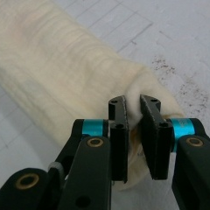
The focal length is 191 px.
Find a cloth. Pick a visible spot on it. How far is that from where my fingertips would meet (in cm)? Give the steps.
Where the fingertips would meet: pixel (127, 116), depth ~ 11.2 cm
Cloth: pixel (41, 66), depth ~ 13.6 cm
Forward = object depth - fingertip depth = 13.6 - 11.2 = 2.4 cm
Right of the fingertips ~ -6.0 cm
Down from the fingertips ~ -3.4 cm
Distance = sqrt(forward**2 + right**2 + down**2) = sqrt(2.4**2 + (-6.0)**2 + (-3.4)**2) = 7.3 cm
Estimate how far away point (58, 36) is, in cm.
14.1
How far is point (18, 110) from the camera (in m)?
0.140
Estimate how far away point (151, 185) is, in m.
0.101
